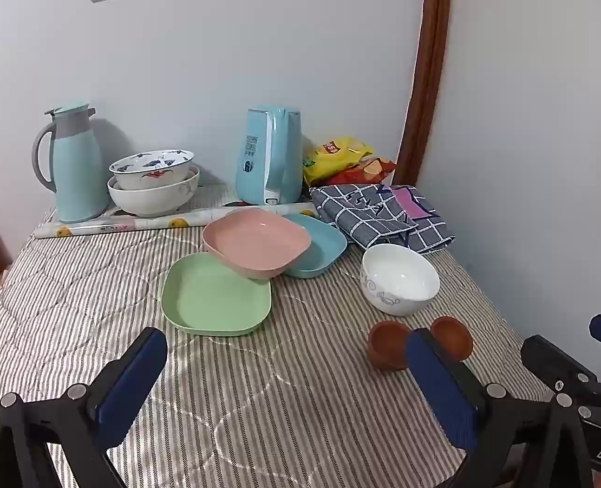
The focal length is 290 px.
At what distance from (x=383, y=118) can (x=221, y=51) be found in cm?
46.2

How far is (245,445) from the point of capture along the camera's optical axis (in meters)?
0.22

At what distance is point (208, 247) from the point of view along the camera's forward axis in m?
0.37

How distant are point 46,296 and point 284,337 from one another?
379 mm

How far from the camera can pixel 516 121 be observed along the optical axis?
17.22 inches

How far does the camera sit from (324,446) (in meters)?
0.23

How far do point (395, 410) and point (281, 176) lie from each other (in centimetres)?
41.3

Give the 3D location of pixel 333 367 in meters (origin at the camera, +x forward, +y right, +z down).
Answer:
(0.312, 0.039, 0.144)

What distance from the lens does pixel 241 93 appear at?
574 millimetres

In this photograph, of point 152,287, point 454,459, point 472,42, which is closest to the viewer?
point 454,459

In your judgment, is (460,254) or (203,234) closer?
(203,234)

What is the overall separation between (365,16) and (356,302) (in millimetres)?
674

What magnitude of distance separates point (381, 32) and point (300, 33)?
0.22 m

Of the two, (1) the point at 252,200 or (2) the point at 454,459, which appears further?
(1) the point at 252,200

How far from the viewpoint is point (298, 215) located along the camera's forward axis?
527 mm

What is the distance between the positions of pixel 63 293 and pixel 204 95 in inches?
19.29

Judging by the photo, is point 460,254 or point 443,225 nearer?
point 443,225

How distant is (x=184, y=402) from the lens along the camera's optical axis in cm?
24.6

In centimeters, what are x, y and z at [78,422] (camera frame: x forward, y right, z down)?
(4.5, -5.6, 4.6)

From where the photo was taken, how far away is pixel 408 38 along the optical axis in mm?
592

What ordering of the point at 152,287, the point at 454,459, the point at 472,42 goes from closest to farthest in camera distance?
the point at 454,459 < the point at 152,287 < the point at 472,42

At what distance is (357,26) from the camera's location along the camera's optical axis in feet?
1.79

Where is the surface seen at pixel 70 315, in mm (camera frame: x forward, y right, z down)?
(295, -322, 100)
